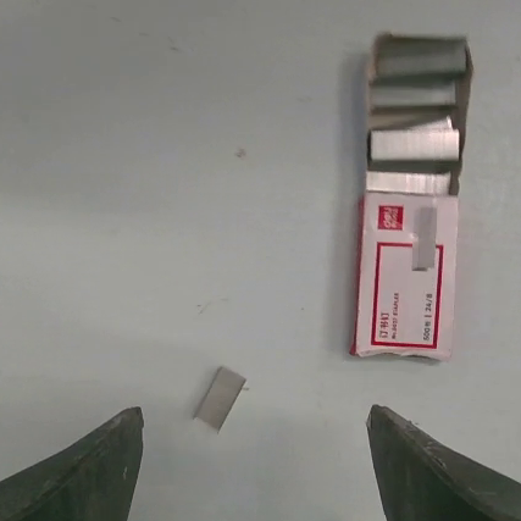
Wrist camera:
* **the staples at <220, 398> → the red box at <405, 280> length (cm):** 10
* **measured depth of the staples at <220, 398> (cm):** 22
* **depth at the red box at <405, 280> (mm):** 189
